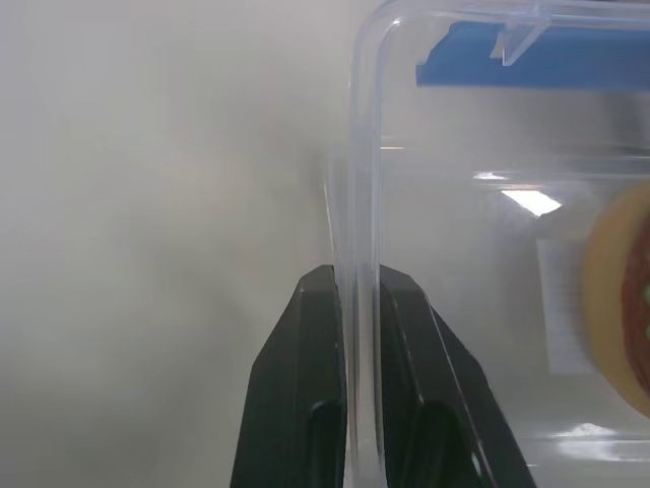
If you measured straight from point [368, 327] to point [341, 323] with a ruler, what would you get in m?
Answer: The estimated distance from point [341, 323] to point [368, 327] is 0.013 meters.
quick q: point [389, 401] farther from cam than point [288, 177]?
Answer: No.
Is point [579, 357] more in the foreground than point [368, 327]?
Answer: No.
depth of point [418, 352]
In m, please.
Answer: Point [418, 352] is at a depth of 0.065 meters.
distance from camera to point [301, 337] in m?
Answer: The camera sees point [301, 337] at a depth of 0.068 meters.
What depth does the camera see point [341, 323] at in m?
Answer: The distance between the lens and point [341, 323] is 0.070 meters.
